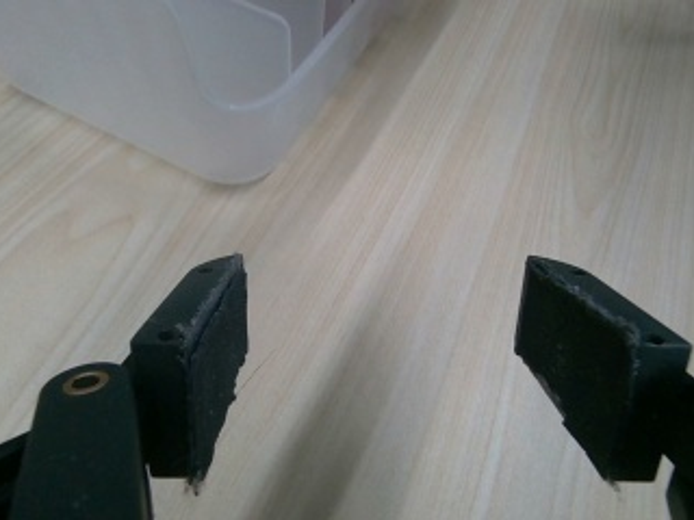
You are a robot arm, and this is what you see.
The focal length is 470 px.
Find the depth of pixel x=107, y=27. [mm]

approximately 132 millimeters

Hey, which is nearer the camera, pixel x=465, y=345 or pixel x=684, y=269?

pixel x=465, y=345

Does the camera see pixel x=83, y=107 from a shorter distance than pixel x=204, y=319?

nope

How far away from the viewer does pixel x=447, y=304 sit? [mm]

approximately 179 millimeters

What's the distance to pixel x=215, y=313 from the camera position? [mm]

approximately 78 millimeters

